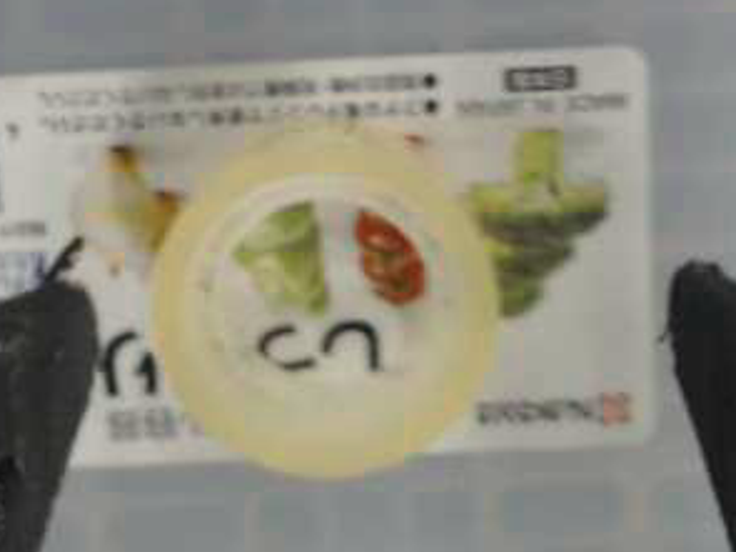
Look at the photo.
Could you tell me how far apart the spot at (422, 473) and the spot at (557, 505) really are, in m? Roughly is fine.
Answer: 0.02 metres
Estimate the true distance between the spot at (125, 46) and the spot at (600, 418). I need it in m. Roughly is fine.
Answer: 0.08 metres
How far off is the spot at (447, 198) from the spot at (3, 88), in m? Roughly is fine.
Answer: 0.06 metres
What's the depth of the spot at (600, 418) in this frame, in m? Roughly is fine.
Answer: 0.22 metres
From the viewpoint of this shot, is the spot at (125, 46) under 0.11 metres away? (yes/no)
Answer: no
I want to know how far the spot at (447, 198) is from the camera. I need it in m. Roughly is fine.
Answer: 0.21 metres
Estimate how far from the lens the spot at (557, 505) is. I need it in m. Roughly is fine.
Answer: 0.22 metres
